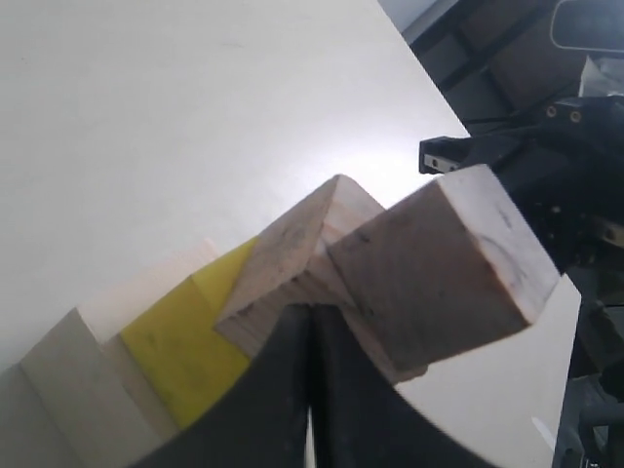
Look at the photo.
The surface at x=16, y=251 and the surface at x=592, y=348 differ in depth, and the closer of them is the surface at x=16, y=251.
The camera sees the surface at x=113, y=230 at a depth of 0.306 meters.
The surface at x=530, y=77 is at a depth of 3.139 meters.
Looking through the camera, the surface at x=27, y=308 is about 0.252 meters away.
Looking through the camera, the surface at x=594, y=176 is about 0.191 meters away.
